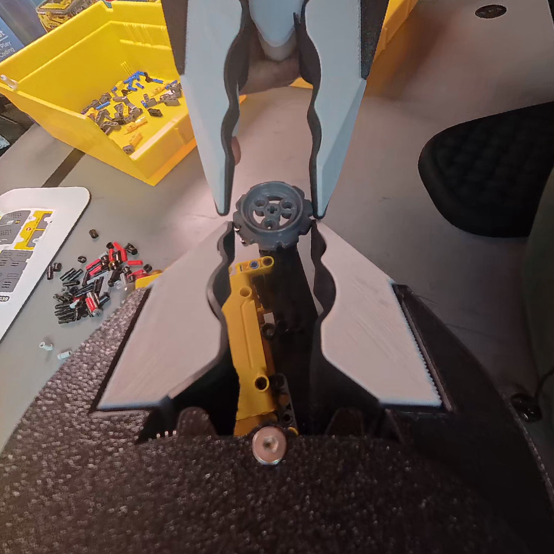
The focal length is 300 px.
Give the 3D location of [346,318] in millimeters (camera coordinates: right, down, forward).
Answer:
(20, 11, 84)

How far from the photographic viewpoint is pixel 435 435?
59 millimetres

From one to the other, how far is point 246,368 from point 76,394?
0.089m

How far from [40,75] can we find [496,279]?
2.035ft

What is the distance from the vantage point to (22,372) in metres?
0.272

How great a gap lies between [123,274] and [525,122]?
0.398m

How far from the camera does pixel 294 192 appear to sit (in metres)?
0.146

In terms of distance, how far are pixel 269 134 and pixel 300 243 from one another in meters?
0.170

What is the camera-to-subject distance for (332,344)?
7.7 centimetres

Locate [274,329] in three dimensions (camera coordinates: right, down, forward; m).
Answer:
(-0.001, 0.027, 0.157)

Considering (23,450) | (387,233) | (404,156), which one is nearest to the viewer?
(23,450)

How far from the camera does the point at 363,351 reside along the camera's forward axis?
0.075 metres

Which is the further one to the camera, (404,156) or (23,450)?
(404,156)

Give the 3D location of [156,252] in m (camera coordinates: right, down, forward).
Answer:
(-0.124, -0.026, 0.306)

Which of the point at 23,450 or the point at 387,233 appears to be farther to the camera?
the point at 387,233

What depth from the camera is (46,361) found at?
0.273 m

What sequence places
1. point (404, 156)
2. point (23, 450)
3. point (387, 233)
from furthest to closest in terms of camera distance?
point (404, 156)
point (387, 233)
point (23, 450)

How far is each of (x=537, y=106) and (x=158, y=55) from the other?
1.630 ft

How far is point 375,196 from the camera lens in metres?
0.279

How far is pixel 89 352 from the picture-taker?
74mm

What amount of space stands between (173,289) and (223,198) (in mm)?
66

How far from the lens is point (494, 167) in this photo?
0.241 m
